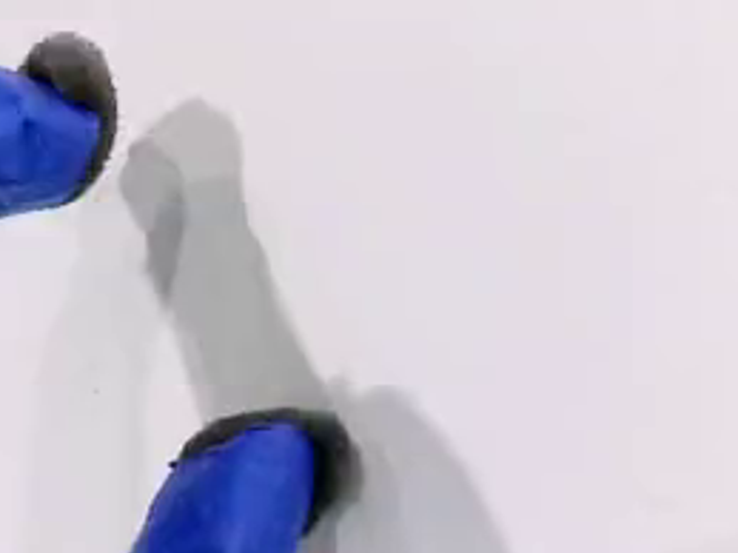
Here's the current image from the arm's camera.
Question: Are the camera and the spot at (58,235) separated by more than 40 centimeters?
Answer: no

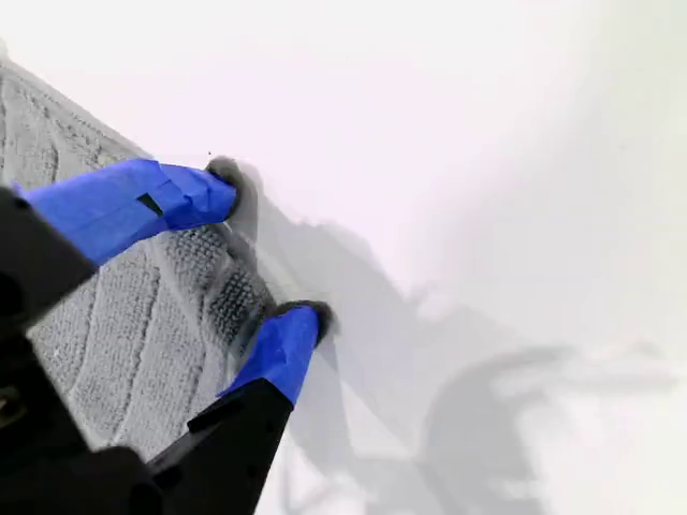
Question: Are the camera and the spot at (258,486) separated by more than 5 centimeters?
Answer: yes

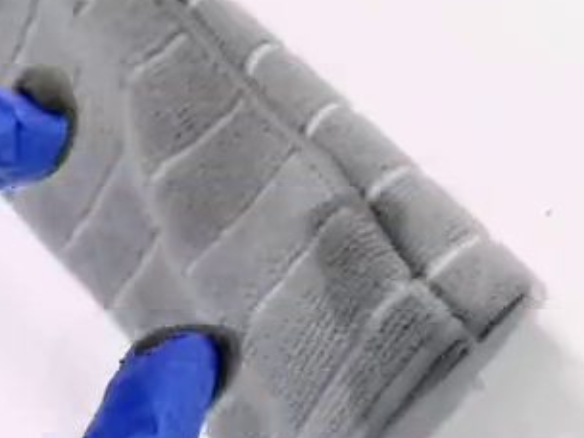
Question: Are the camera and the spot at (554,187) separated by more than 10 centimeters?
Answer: yes

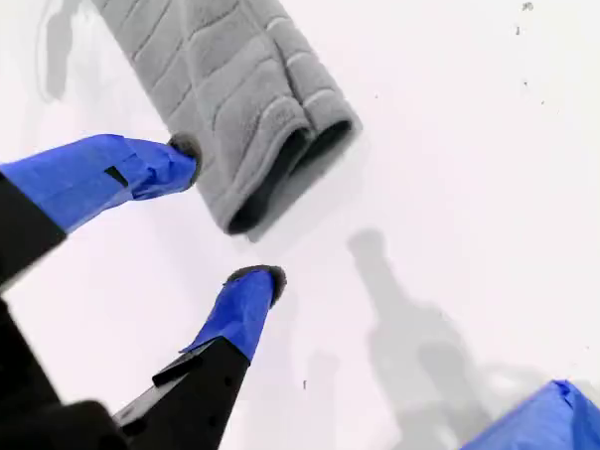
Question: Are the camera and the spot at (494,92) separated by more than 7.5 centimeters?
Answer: yes

